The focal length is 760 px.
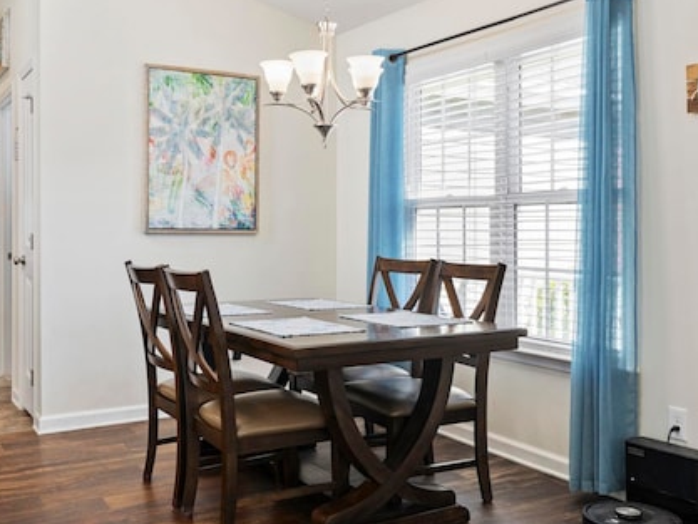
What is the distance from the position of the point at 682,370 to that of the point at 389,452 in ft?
3.93

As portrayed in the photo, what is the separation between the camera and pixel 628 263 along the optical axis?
3155 millimetres

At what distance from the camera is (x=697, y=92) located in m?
2.97

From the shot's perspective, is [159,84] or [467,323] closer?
[467,323]

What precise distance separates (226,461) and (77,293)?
211cm

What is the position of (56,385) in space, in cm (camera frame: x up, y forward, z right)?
(-71, 426, -167)

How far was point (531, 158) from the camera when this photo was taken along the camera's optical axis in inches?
148

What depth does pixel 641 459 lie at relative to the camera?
3.03 metres

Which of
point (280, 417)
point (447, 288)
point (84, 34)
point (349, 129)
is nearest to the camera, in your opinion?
point (280, 417)

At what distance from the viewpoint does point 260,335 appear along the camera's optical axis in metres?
2.69

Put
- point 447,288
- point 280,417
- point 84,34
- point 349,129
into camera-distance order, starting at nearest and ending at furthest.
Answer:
point 280,417 → point 447,288 → point 84,34 → point 349,129

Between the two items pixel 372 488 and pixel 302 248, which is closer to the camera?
pixel 372 488

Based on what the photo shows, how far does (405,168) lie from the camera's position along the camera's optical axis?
4568 millimetres

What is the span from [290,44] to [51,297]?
7.48 ft

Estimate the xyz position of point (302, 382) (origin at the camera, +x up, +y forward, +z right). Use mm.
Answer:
(-600, 3797, -236)

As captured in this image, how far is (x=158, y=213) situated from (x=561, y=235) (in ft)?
7.75

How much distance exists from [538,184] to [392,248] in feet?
3.42

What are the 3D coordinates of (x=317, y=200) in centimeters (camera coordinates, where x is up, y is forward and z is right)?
(43, 522, -22)

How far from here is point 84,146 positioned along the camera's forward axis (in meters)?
4.31

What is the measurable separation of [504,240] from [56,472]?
2.47m

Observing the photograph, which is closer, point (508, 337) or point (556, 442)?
point (508, 337)

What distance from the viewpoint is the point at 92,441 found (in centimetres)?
405

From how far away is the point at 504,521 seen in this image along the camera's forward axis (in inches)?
119
